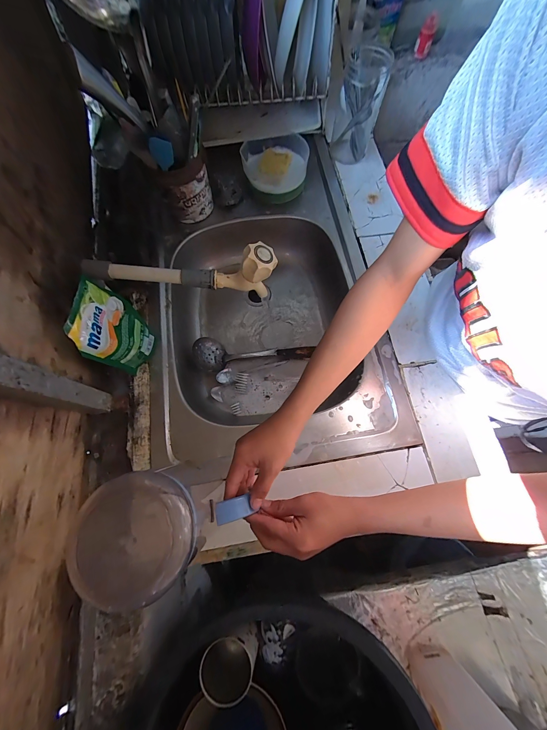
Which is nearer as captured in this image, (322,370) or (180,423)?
(322,370)

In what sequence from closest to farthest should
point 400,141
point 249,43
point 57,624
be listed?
point 57,624 < point 249,43 < point 400,141

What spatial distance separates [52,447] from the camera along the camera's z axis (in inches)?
13.66

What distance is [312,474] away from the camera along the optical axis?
436 millimetres

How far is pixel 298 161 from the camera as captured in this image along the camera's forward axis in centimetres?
59.0

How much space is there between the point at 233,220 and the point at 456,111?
491 millimetres

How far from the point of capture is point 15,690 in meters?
0.271

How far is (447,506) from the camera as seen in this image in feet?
1.036

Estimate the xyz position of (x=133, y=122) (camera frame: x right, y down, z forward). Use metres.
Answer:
(-0.225, -0.390, 0.422)

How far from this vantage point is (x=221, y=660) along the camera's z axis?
456 millimetres

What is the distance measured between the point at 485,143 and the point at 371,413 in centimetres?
37.0

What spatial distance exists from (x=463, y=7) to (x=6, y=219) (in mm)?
1303

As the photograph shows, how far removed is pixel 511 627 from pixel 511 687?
0.297 feet

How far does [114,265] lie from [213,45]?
499mm

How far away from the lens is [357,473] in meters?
0.436

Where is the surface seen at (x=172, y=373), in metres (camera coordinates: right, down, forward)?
(-0.194, 0.017, 0.504)

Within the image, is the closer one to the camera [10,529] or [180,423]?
[10,529]

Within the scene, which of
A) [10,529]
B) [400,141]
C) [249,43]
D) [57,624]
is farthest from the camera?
[400,141]

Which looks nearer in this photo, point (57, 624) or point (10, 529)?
point (10, 529)

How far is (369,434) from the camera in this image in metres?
0.456

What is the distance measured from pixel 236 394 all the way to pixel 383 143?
1.030 m

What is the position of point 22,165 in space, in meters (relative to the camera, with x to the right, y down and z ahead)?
(-0.358, -0.284, 0.373)

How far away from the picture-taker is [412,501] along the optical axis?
0.331 m
